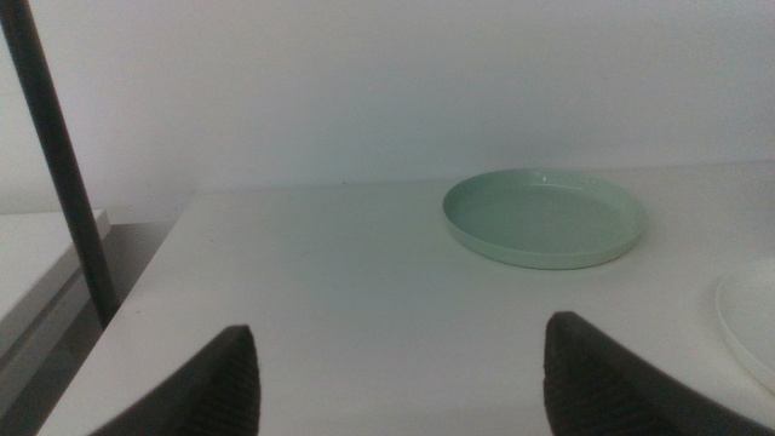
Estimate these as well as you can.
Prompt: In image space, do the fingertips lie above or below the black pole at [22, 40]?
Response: below

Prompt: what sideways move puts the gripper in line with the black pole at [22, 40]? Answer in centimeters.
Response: left: 23 cm

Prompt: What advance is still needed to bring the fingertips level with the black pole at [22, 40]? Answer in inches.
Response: roughly 10 in

